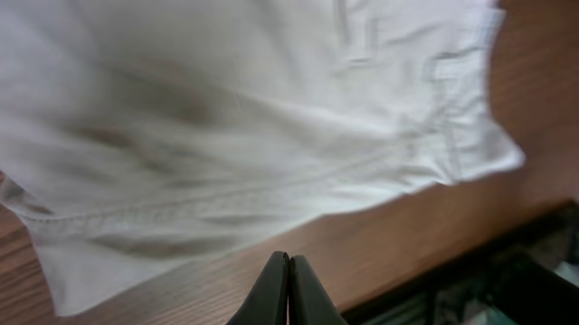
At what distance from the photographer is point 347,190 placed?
225mm

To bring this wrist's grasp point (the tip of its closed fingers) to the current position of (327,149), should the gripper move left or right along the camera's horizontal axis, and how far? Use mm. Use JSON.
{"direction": "right", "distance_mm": 26}

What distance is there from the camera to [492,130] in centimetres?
26.8

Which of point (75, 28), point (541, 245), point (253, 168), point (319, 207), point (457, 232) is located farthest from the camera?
point (541, 245)

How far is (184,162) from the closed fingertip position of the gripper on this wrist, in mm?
100

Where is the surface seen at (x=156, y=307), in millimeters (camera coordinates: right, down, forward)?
(-93, 100, 203)

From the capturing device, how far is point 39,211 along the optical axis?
15.0cm

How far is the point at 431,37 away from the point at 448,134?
83mm

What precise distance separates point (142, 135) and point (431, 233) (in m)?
0.266

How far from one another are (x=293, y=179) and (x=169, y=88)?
0.308 ft

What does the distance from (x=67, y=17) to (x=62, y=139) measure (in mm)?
58

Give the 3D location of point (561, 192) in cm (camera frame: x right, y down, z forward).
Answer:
(32.8, 3.6, 35.2)

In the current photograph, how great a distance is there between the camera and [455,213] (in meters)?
0.290

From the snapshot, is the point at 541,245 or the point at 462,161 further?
the point at 541,245

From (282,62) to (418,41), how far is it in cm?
10.4

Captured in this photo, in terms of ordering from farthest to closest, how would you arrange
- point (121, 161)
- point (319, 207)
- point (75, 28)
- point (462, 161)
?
point (462, 161) → point (319, 207) → point (121, 161) → point (75, 28)

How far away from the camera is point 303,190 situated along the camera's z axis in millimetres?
207

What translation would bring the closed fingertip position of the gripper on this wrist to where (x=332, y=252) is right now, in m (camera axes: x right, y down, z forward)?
(0.036, 0.041, 0.150)

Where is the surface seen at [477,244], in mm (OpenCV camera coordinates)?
(206, 90, 322)

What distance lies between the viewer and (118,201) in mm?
162

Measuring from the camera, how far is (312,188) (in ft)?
0.684

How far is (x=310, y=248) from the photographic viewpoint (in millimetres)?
235

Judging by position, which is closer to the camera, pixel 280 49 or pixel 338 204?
pixel 280 49

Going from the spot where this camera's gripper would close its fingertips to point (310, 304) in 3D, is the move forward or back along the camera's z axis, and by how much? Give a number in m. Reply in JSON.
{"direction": "back", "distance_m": 0.034}

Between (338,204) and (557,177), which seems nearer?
(338,204)

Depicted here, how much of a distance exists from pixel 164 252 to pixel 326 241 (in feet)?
0.398

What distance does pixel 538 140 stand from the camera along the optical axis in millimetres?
300
